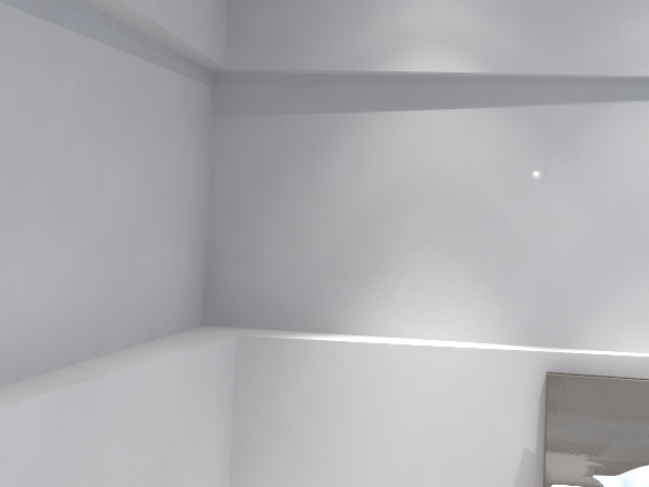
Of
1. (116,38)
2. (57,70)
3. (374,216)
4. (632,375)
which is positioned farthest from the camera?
(374,216)

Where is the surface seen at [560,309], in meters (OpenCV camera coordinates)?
(0.95, 0.26, 4.02)

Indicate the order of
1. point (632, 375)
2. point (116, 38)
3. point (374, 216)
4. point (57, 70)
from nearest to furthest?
point (57, 70) → point (116, 38) → point (632, 375) → point (374, 216)

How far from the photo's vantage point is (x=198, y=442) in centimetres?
362

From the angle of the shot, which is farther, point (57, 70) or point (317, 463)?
point (317, 463)

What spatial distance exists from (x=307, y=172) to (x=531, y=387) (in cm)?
127

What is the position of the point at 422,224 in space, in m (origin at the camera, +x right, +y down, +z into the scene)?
(0.41, -0.08, 4.11)

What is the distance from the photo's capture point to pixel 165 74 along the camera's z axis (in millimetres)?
3662

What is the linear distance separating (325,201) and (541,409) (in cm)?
121

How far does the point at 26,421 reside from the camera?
2431 mm

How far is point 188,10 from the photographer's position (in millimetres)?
3581

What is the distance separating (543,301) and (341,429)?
3.17 feet

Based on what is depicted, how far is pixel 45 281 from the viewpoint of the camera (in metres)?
2.79

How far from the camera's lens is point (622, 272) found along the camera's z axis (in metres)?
3.97

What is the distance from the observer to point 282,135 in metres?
4.22

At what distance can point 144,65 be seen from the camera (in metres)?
3.45

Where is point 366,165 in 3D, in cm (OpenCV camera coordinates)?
(18, -33, 415)

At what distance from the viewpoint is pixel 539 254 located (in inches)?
159

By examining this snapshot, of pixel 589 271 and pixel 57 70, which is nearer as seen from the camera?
pixel 57 70

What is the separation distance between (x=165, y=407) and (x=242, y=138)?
1389mm

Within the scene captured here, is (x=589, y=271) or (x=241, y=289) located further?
(x=241, y=289)

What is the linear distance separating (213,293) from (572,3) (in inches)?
75.7

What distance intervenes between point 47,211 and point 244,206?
5.03 feet
